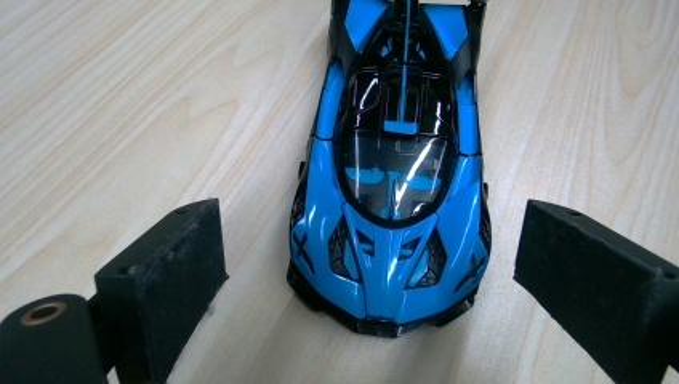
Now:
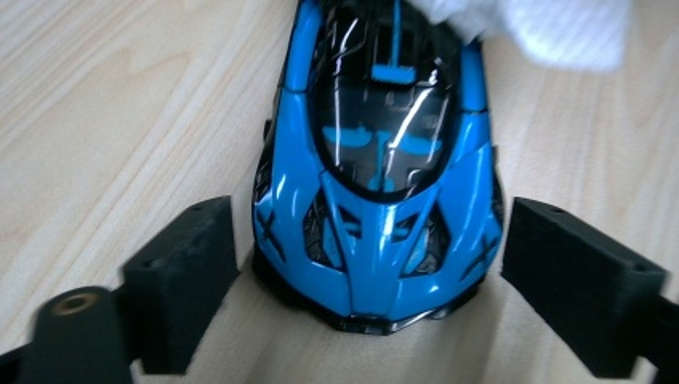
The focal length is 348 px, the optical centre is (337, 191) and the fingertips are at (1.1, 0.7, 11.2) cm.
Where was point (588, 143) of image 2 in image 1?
[572, 178]
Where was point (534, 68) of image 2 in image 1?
[524, 114]
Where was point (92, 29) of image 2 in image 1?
[161, 81]
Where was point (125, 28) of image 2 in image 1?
[187, 80]
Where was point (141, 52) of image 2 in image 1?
[199, 99]
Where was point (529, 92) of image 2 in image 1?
[520, 134]
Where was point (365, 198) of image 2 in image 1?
[377, 225]
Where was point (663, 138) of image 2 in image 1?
[639, 175]
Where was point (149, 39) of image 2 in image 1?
[206, 89]
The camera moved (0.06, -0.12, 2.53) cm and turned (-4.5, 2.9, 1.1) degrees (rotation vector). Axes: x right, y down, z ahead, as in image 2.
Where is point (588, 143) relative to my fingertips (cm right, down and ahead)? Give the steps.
Match in image 1: (572, 178)
Lens distortion: small
Without the rotation = (572, 178) rotated by (4.5, -2.9, -1.1) degrees = (548, 147)
Disparity in x = 548 - 588 = -40 px
Pixels from centre = 548 - 337 = 211 px
Depth = (focal length · move right - pixels from centre · move ahead) / disparity = (348 · 0.06 - 211 · 2.53) / (-40) = (20.88 - 533.83) / (-40) = -512.95 / (-40) = 12.8 cm
Right of the camera = (x - centre x) · depth / focal length = (588 - 337) · 12.8 / 348 = 9.2 cm
Down from the camera = (y - centre y) · depth / focal length = (143 - 191) · 12.8 / 348 = -1.8 cm
Offset = (right, down, depth) - fingertips = (9.2, -1.8, 12.8) - (1.1, 0.7, 11.2) = (8.1, -2.5, 1.6) cm
If I closed now, would that point be between the fingertips? no
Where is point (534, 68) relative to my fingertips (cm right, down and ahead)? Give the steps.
Match in image 1: (524, 114)
Lens distortion: small
Without the rotation = (524, 114) rotated by (4.5, -2.9, -1.1) degrees = (504, 84)
Disparity in x = 504 - 534 = -30 px
Pixels from centre = 504 - 337 = 167 px
Depth = (focal length · move right - pixels from centre · move ahead) / disparity = (348 · 0.06 - 167 · 2.53) / (-30) = (20.88 - 422.51) / (-30) = -401.63 / (-30) = 13.4 cm
Right of the camera = (x - centre x) · depth / focal length = (534 - 337) · 13.4 / 348 = 7.6 cm
Down from the camera = (y - centre y) · depth / focal length = (68 - 191) · 13.4 / 348 = -4.7 cm
Offset = (right, down, depth) - fingertips = (7.6, -4.7, 13.4) - (1.1, 0.7, 11.2) = (6.5, -5.4, 2.2) cm
If I closed now, would that point be between the fingertips? no
